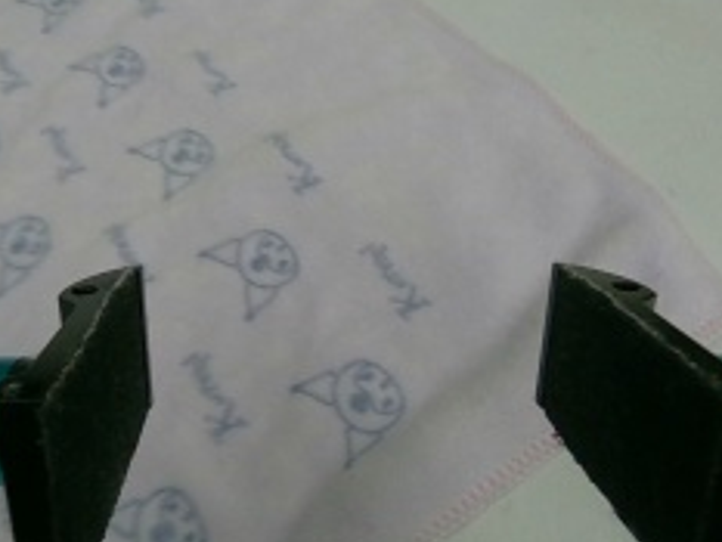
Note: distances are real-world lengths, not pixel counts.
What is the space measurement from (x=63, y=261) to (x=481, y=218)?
127 mm

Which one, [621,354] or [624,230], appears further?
[624,230]

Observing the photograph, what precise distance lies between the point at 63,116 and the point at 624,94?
19.1 centimetres

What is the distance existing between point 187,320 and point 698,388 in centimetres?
13.9

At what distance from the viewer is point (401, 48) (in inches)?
9.68

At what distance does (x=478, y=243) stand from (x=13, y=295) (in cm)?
13.9

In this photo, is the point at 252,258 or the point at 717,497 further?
the point at 252,258

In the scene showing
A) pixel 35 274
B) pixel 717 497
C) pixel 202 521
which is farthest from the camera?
pixel 35 274

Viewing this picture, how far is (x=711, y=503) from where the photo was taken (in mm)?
76

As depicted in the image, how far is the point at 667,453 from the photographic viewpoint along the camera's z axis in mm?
82

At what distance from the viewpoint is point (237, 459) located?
0.167 meters

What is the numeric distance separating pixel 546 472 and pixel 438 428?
2.8cm

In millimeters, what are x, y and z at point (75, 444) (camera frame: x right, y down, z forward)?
(-33, 20, 75)

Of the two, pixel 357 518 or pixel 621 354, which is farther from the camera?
pixel 357 518

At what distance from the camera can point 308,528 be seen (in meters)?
0.160

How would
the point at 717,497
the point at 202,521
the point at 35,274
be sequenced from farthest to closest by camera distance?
the point at 35,274
the point at 202,521
the point at 717,497

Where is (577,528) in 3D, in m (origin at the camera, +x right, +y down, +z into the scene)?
(0.050, 0.061, 0.164)

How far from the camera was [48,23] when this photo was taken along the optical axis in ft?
0.840

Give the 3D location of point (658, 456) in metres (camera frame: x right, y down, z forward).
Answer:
(0.035, 0.022, 0.084)

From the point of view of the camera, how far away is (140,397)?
0.113 m

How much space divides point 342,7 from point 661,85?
4.50 inches

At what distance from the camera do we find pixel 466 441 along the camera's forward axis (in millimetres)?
172

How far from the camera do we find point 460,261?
198 millimetres
